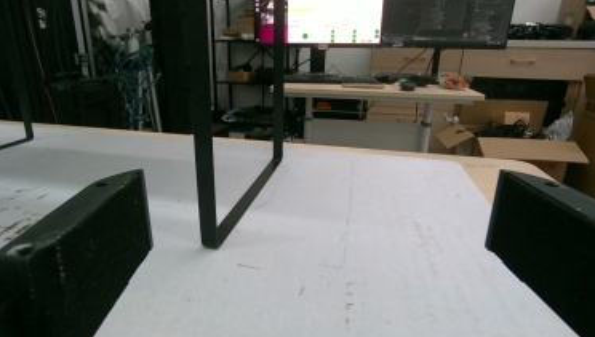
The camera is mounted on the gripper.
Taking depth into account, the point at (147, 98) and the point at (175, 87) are 0.20 m apart.
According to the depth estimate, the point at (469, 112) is 2.26 m from the camera.
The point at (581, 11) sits 2.20 m from the camera.
